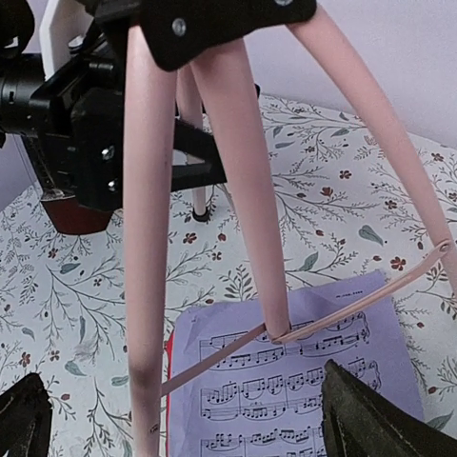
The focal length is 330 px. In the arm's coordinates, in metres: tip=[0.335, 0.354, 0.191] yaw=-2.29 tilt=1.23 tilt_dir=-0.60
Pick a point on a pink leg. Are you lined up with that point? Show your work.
Pink leg: pixel (146, 287)
Where the gripper would land if it went straight down: (254, 441)
Offset right in the image ≈ -0.005 m
Offset up in the image ≈ 0.028 m
Image right, in the arm's axes = (cos(yaw), sin(yaw)) = (cos(-2.29), sin(-2.29)) = (-0.659, -0.752)
Image up, in the arm's axes = (-sin(yaw), cos(yaw)) = (0.752, -0.659)
Move = offset right × image right + offset up × image up = -0.005 × (-0.659, -0.752) + 0.028 × (0.752, -0.659) = (0.024, -0.015) m
Target = tip + move = (0.335, 0.354) + (0.024, -0.015) = (0.359, 0.339) m
Distance to move = √(0.024² + (-0.015)²) = 0.028 m
Lined up (within 0.02 m)? 0.028 ≥ 0.02, so no
